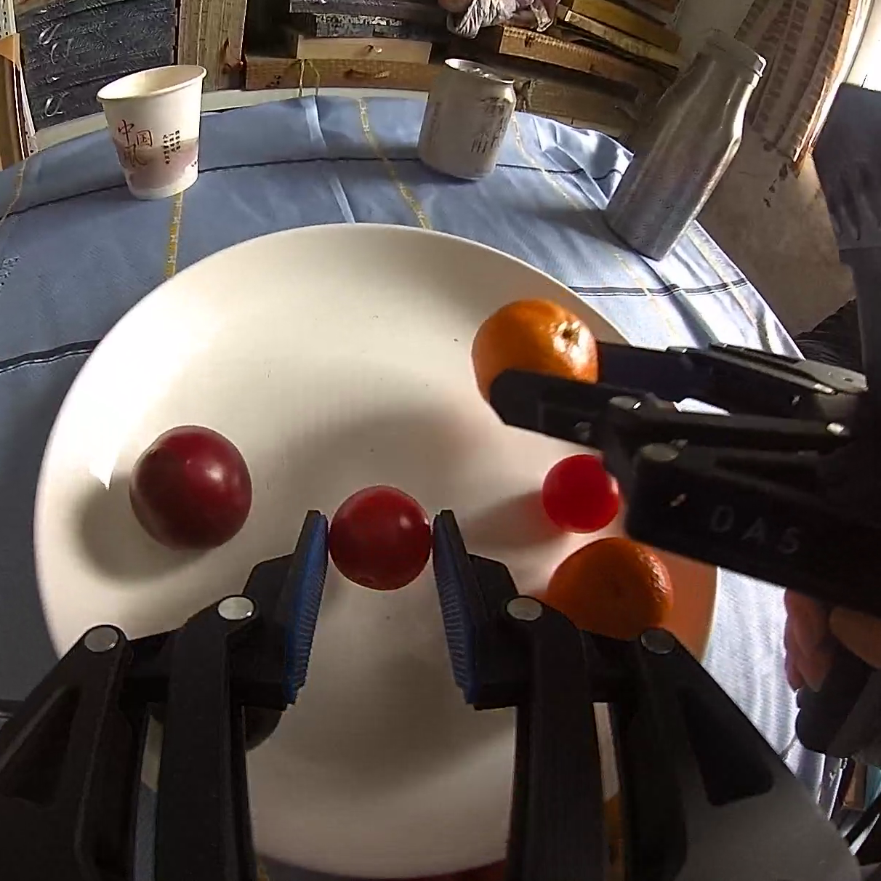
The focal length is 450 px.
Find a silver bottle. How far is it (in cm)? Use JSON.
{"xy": [684, 155], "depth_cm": 23.5}
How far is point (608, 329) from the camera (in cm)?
19.4
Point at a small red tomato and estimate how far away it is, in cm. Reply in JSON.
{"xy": [380, 547], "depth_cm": 11.5}
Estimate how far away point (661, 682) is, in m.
0.051
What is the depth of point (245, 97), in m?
0.865
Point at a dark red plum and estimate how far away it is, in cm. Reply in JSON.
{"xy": [191, 485], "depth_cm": 11.8}
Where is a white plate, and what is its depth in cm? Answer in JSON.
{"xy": [270, 344], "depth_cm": 18.6}
